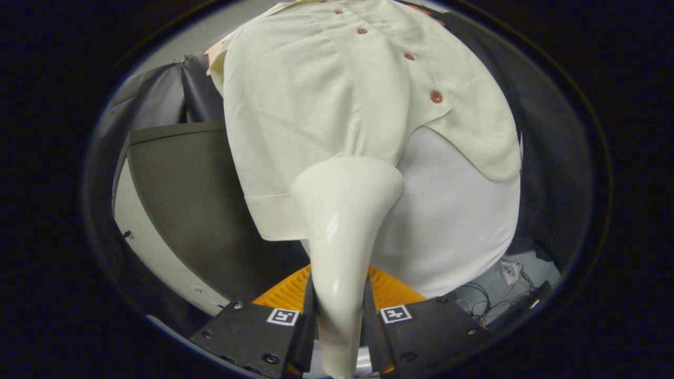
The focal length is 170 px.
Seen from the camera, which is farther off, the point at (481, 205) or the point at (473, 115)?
the point at (481, 205)

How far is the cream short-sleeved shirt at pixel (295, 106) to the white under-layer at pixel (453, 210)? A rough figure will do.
about 9 inches

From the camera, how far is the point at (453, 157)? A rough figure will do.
about 6 inches

